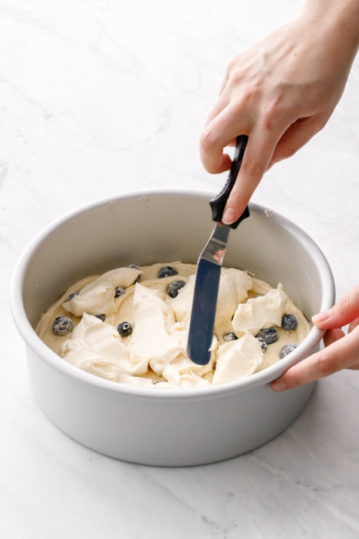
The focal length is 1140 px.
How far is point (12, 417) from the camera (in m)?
0.864
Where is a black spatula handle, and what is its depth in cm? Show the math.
Position in the image: (230, 184)
Edges: (220, 220), (243, 135)
Size in the image = √((243 - 220)² + (220 - 135)²) = 88 px
Actual size ≈ 6.4 cm
Distance = focal length · actual size / size in the image = 1140 · 6.4 / 88 = 82.9 cm
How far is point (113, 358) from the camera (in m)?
0.875
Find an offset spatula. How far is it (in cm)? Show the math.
Position in the image: (212, 268)
Edges: (194, 361), (239, 136)
Size in the image = √((239 - 194)² + (361 - 136)²) = 229 px
Actual size ≈ 16.8 cm
Distance = focal length · actual size / size in the image = 1140 · 16.8 / 229 = 83.6 cm
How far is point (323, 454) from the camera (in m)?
0.838
